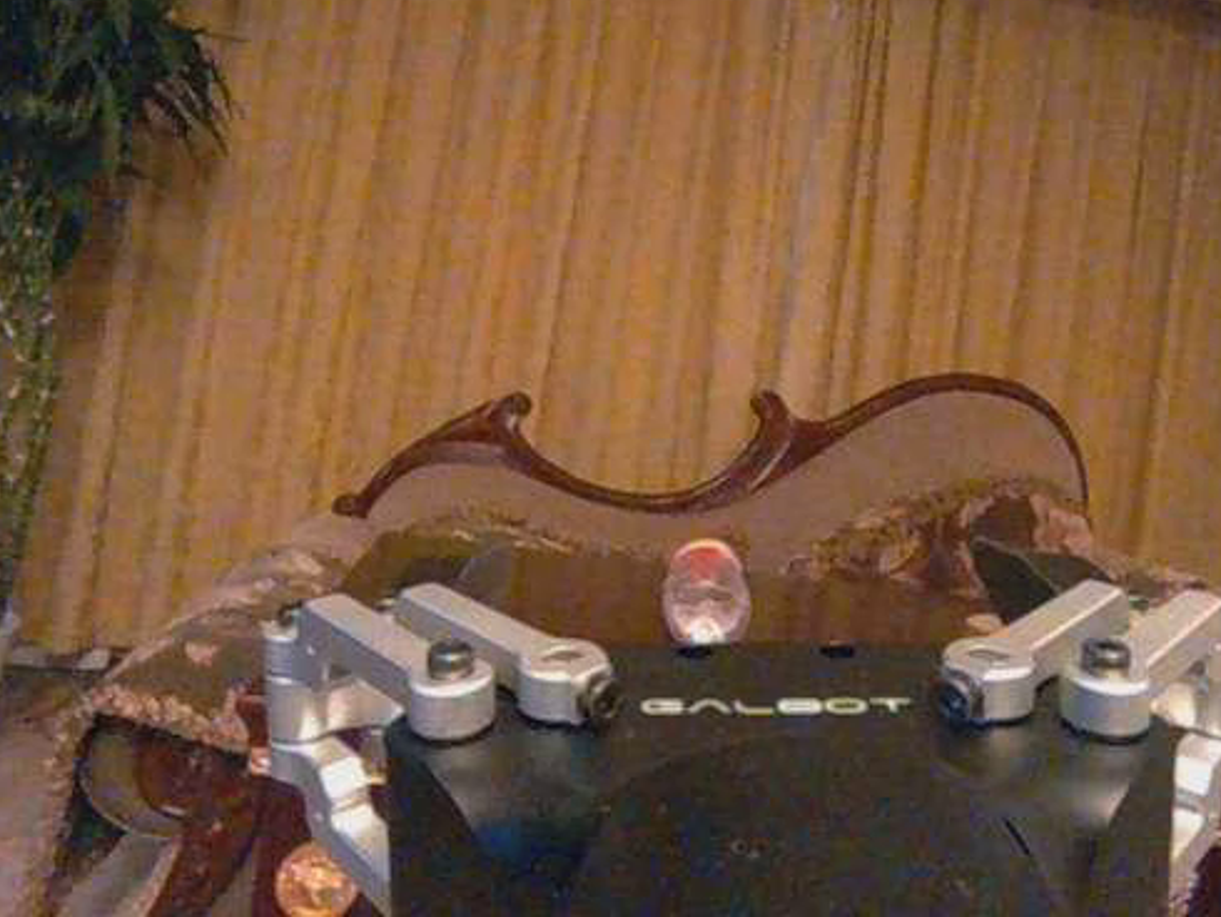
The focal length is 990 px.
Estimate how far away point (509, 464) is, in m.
2.114
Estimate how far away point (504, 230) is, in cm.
264.3
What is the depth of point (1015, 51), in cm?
292.4
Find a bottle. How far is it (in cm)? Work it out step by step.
Pixel: (706, 594)
Edge pixels: (661, 594), (751, 594)
Apparent size = 751 − 661 = 90 px
Actual size ≈ 7.0 cm
Depth = focal length × actual size ÷ apparent size = 990 × 7.0 ÷ 90 = 77.0 cm
